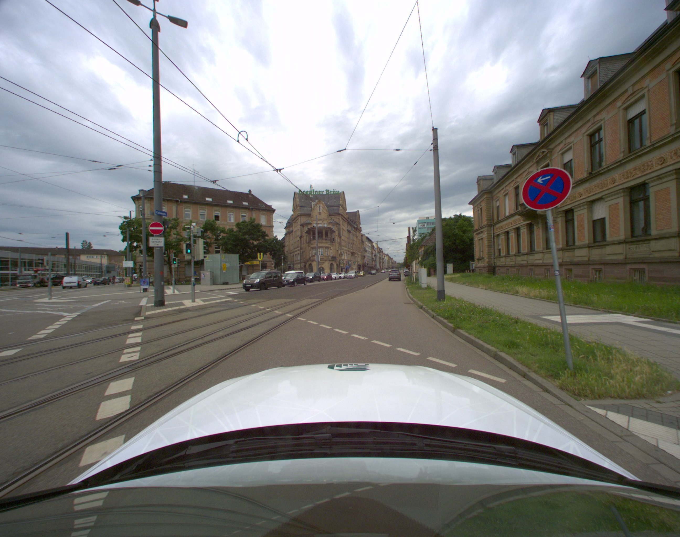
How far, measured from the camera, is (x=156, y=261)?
150 ft

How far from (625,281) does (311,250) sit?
59.8 meters

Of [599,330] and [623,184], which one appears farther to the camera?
[623,184]

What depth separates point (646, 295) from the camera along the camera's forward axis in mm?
8151

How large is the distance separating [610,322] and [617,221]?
1196 cm

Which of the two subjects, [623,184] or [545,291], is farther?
[623,184]

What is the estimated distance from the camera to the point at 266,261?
56.5 m

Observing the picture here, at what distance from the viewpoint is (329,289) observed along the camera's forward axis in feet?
70.4

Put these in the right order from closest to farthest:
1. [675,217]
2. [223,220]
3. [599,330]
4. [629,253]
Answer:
[599,330], [675,217], [629,253], [223,220]

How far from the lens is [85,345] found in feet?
18.3

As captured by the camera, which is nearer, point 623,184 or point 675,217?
point 675,217

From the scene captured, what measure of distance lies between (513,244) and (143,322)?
30.6 metres

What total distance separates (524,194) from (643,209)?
48.8ft

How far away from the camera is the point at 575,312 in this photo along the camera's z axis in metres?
7.51

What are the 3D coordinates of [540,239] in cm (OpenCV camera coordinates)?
(1647, -228, 2147)

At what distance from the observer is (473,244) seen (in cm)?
4572

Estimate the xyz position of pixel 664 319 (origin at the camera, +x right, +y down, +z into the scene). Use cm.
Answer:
(757, 123, 603)

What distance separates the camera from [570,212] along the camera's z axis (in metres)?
18.3

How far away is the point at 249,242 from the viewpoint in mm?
48462

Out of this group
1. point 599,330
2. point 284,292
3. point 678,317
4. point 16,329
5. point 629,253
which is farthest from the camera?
point 284,292

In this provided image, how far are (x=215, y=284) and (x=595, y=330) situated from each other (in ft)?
119

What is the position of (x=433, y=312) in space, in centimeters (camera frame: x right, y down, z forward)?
(288, 148, 826)

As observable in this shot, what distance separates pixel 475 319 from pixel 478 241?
110 ft
